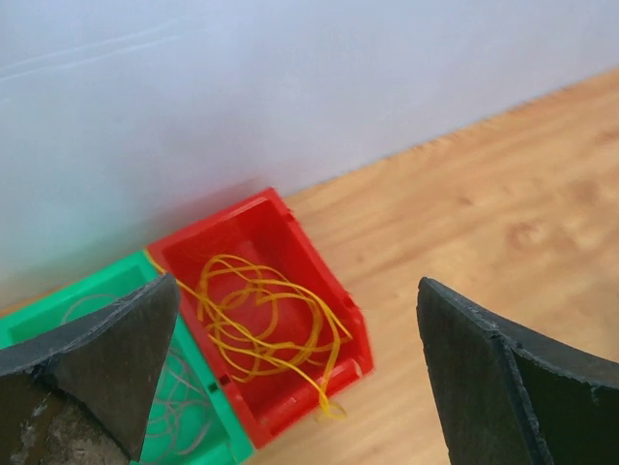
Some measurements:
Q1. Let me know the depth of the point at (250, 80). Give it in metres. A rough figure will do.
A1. 0.28

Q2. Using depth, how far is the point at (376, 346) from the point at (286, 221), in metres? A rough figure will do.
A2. 0.15

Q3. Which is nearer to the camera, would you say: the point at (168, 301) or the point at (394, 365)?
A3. point at (168, 301)

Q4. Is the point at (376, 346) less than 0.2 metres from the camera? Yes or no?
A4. No

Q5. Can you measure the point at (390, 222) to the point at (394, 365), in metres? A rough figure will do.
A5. 0.15

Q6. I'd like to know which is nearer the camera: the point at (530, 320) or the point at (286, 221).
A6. point at (286, 221)

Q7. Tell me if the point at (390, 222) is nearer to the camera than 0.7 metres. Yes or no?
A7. Yes

